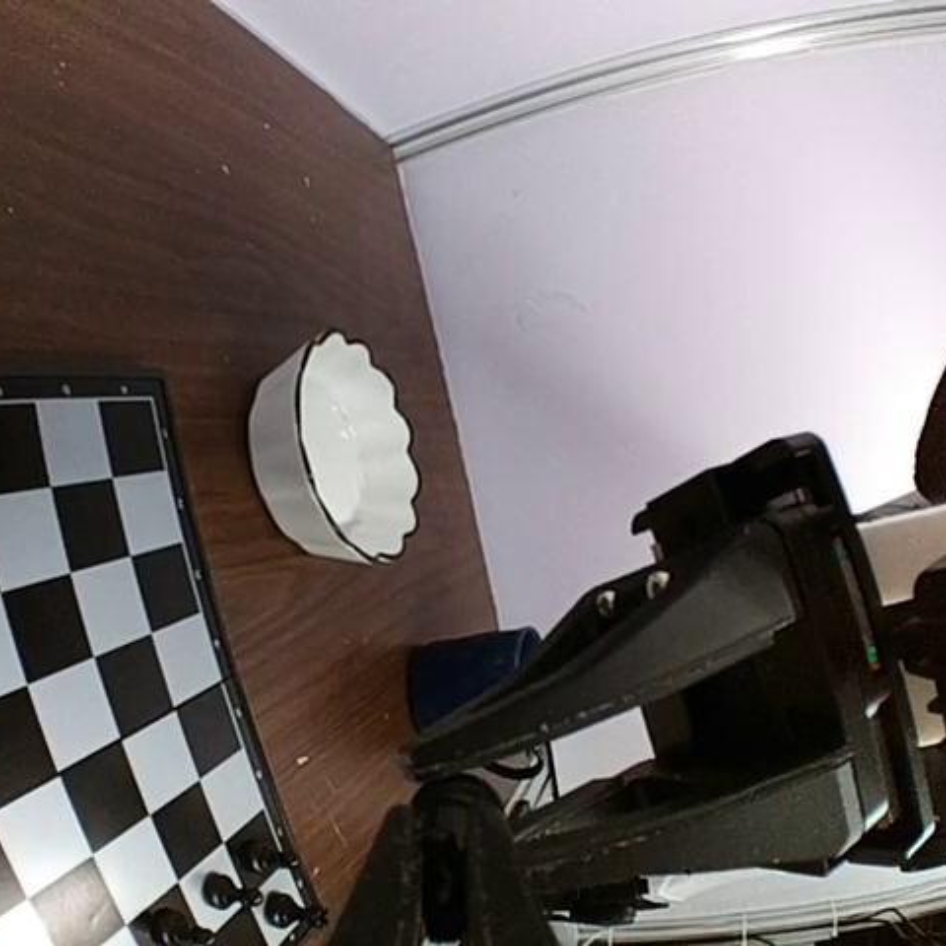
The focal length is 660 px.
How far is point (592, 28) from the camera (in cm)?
55.8
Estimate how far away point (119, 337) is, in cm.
27.5
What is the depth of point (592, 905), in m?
0.447
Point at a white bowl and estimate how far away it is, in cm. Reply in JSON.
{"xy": [330, 434], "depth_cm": 42.3}
